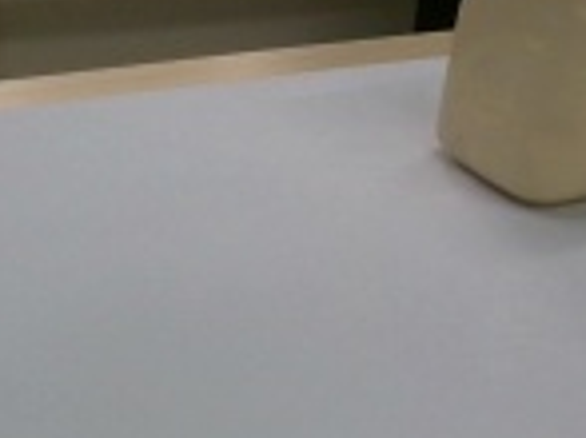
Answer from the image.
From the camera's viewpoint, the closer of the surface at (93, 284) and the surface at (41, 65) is the surface at (93, 284).
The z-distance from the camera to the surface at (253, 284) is 32 cm.
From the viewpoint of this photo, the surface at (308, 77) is 53 cm away.
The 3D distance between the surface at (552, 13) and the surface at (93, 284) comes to 21 cm.
